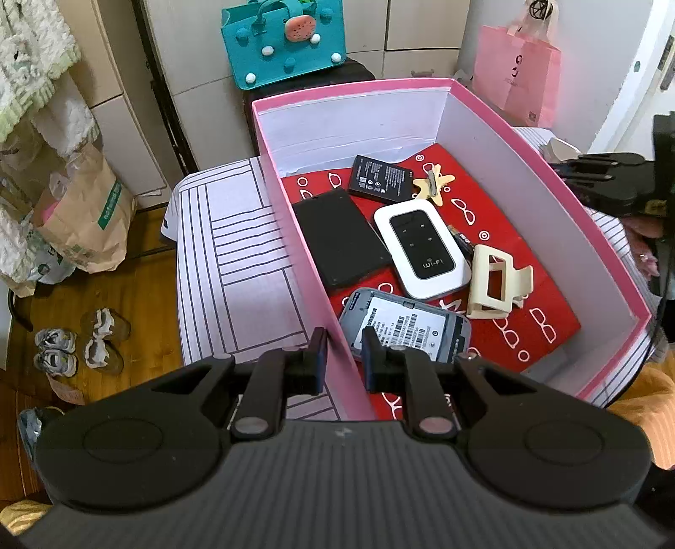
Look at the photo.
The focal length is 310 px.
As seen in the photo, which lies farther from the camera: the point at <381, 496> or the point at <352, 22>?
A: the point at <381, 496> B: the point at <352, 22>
B
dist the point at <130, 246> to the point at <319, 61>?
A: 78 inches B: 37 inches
B
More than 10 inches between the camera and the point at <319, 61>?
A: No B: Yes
B
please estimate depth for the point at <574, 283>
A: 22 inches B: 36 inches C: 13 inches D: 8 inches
D
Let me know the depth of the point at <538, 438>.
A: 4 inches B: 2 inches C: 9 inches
B
